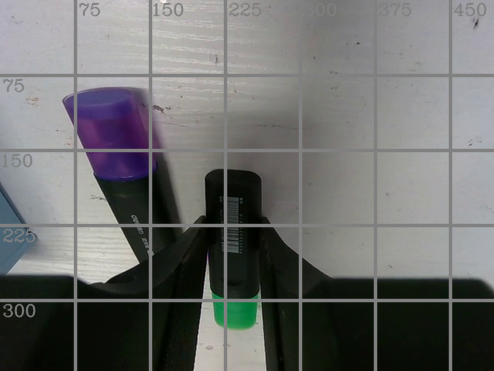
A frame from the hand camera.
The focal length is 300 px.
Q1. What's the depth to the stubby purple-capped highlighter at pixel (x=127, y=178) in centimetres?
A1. 12.0 cm

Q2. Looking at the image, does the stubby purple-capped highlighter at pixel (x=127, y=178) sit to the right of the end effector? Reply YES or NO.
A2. NO

